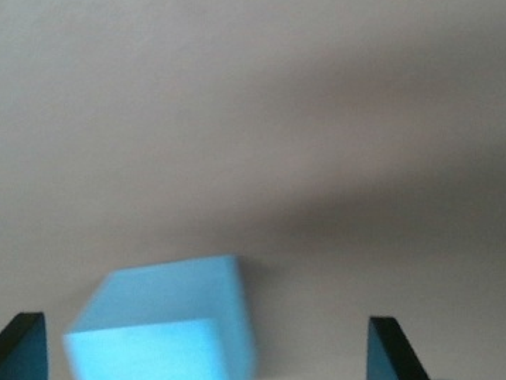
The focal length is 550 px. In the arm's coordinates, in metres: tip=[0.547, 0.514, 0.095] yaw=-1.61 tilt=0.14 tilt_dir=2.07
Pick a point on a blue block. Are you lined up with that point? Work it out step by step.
Blue block: pixel (161, 375)
Where the gripper would land: (247, 217)
Gap right in the picture ≈ -0.023 m
Gap up in the picture ≈ -0.033 m
Picture right, in the arm's axes = (cos(yaw), sin(yaw)) = (cos(-1.61), sin(-1.61)) = (-0.039, -0.999)
Picture up, in the arm's axes = (-sin(yaw), cos(yaw)) = (0.999, -0.039)
Move = gap right * picture right + gap up * picture up = -0.023 * (-0.039, -0.999) + (-0.033) * (0.999, -0.039) = (-0.032, 0.024) m
Goal = tip + move = (0.547, 0.514) + (-0.032, 0.024) = (0.515, 0.538) m
Distance to move = sqrt((-0.032)^2 + 0.024^2) = 0.040 m
Lined up (within 0.02 m)? 0.040 >= 0.02, so no
